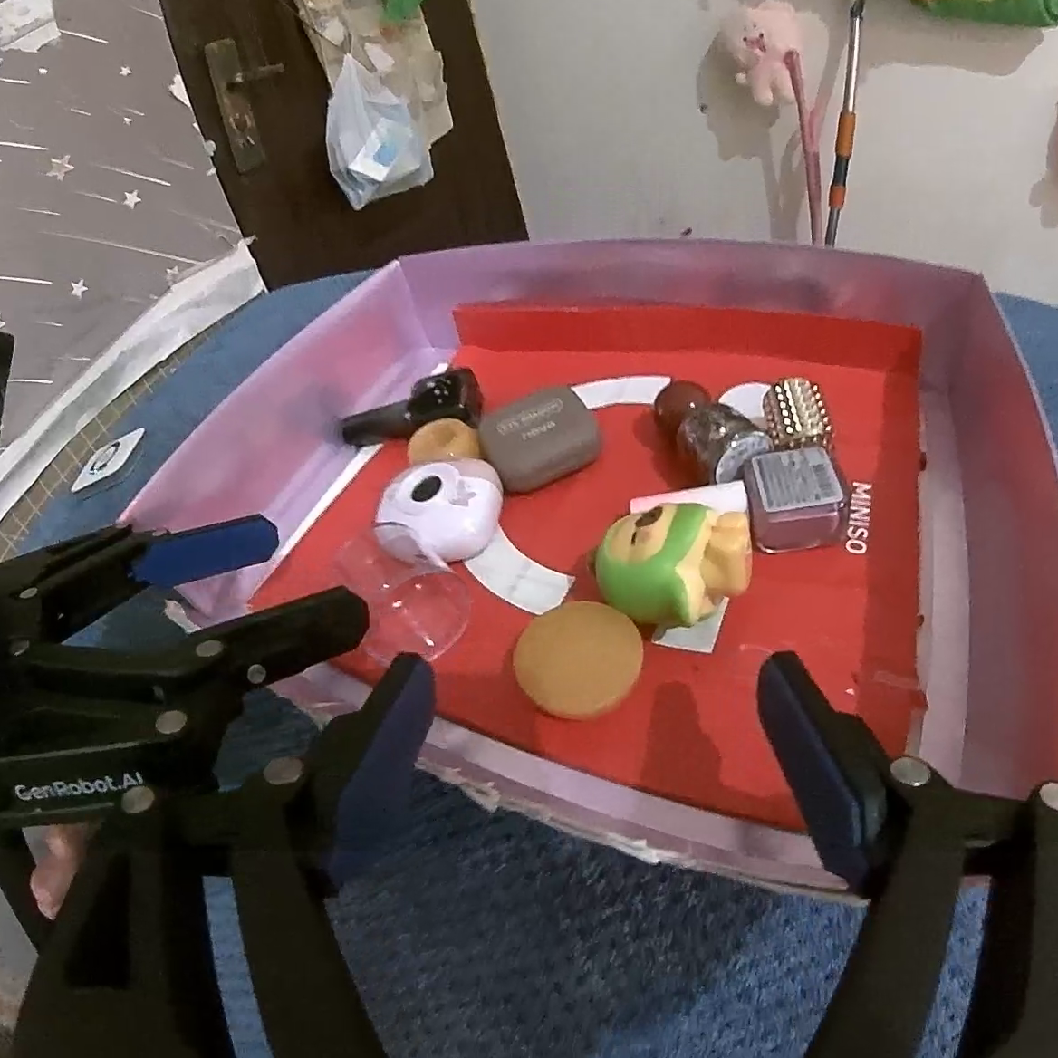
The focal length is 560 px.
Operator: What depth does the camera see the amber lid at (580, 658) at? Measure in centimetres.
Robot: 15.7cm
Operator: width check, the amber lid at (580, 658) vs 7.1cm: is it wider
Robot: No
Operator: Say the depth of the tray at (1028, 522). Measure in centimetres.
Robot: 11.8cm
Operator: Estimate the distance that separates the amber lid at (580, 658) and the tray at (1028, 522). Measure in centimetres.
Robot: 13.5cm
